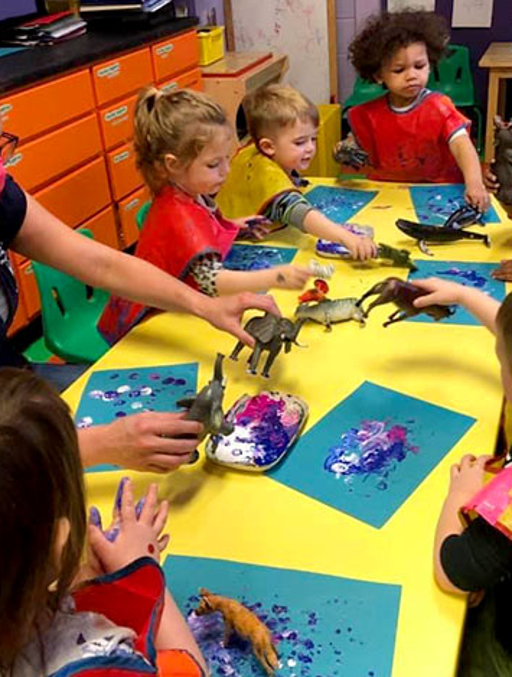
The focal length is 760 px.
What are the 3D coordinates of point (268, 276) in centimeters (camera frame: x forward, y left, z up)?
(158, -3, 13)

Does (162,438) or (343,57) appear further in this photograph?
(343,57)

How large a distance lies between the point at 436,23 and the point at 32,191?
1574 millimetres

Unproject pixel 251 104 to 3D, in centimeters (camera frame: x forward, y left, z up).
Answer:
(213, 1, 66)

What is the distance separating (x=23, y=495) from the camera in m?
0.57

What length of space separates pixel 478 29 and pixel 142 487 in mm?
4213

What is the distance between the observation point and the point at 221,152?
1684mm

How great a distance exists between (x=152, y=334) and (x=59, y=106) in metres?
1.70

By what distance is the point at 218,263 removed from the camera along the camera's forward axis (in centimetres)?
165

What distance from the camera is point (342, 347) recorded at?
55.5 inches

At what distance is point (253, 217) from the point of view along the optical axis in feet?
6.50

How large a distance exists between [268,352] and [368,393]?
18cm

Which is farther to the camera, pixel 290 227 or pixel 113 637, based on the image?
pixel 290 227

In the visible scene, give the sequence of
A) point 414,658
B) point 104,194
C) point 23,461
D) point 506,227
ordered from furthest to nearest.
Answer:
point 104,194, point 506,227, point 414,658, point 23,461

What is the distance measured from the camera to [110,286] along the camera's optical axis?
1503 mm

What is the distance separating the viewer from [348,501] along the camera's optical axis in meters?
1.03

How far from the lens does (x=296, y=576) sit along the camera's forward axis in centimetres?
92

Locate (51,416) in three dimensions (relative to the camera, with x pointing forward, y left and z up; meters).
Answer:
(0.62, 0.17, -0.06)

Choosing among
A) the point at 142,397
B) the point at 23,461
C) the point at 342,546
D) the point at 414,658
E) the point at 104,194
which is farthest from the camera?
the point at 104,194

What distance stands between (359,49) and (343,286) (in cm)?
126

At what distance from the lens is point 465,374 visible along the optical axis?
130 centimetres

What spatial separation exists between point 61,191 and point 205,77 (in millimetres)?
1268
